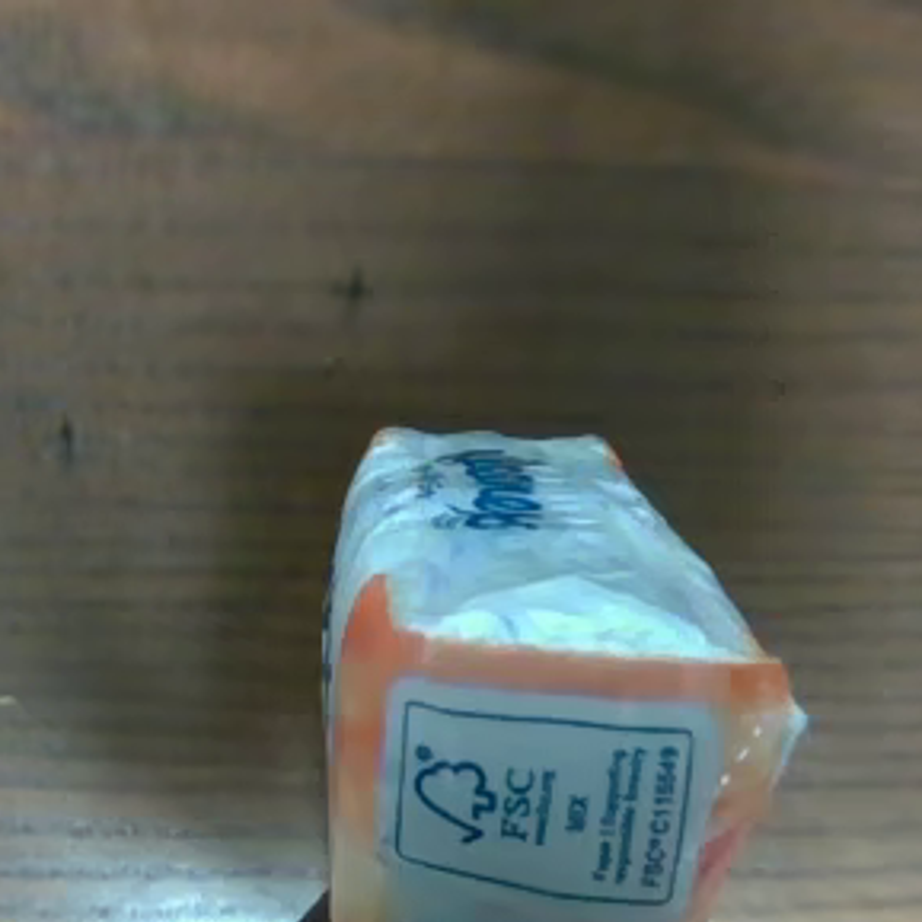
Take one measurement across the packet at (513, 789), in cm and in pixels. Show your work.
Real size ≈ 2.7 cm
Endpoints: (330, 789), (770, 789)
Size in pixels = 770 − 330 = 440 px
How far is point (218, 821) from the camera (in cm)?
12.8
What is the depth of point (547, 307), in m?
0.127
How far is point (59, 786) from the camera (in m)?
0.126
